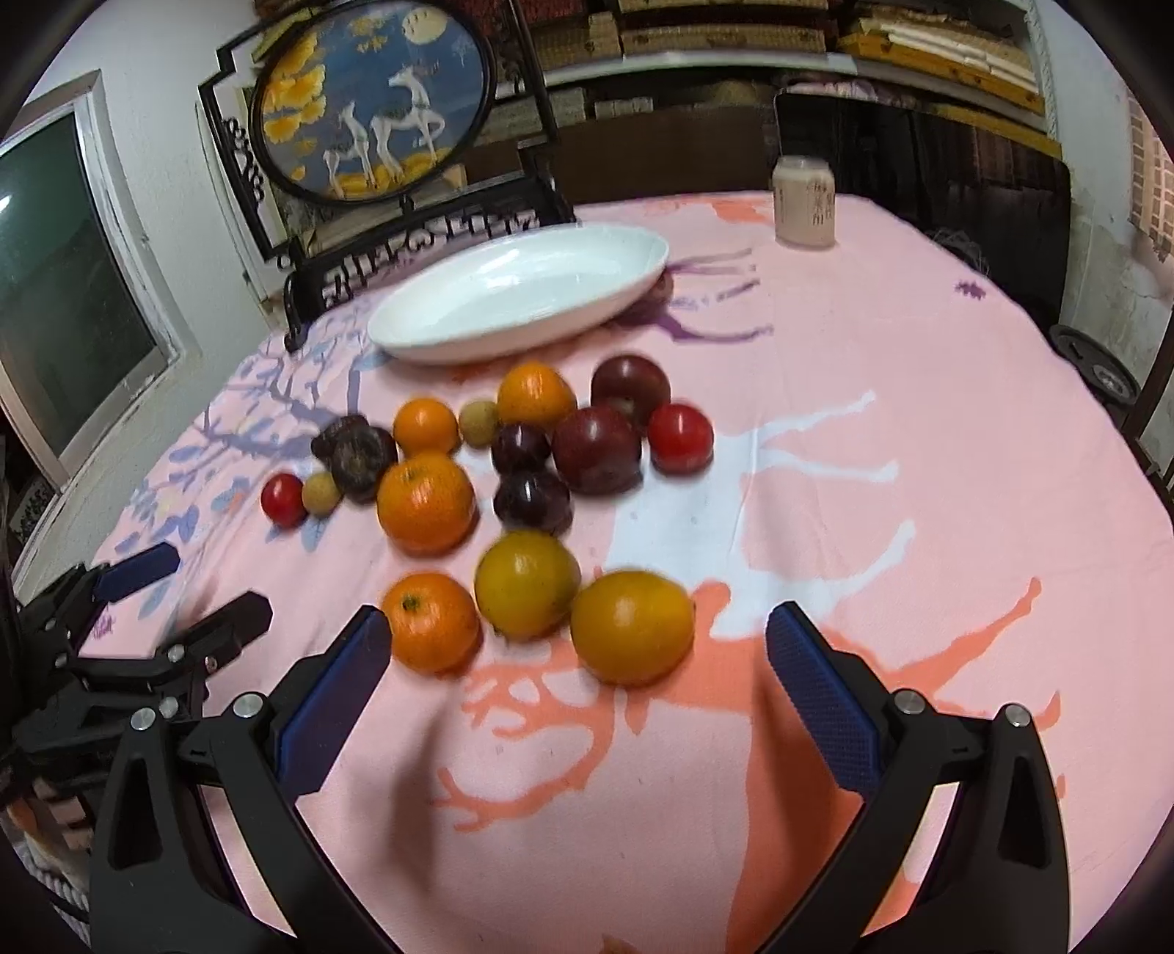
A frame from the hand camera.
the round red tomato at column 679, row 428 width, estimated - 3cm
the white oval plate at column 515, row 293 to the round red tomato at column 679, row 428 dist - 26cm
